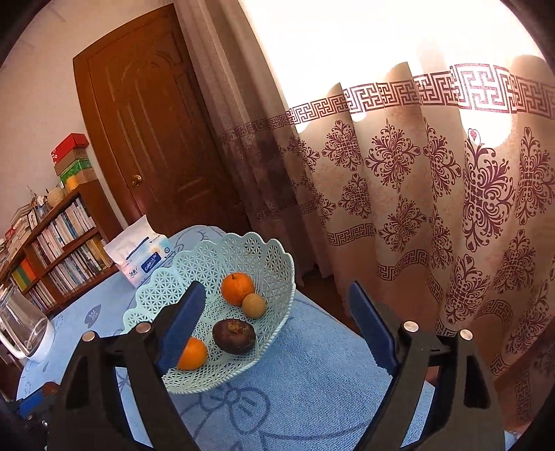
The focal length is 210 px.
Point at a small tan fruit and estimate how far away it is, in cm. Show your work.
Location: (253, 306)
Edge pixels: (246, 316), (261, 296)
Span in pixels = √((261 - 246)² + (316 - 296)²) = 25 px
Real span ≈ 2.6 cm
Depth = focal length × real span / span in pixels = 210 × 2.6 / 25 = 21.8 cm
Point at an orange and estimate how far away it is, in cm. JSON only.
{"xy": [193, 357], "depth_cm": 16.7}
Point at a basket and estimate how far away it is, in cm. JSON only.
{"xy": [270, 268], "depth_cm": 24.5}
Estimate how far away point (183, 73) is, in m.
0.98
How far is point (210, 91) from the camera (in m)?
0.79
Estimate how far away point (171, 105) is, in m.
1.04
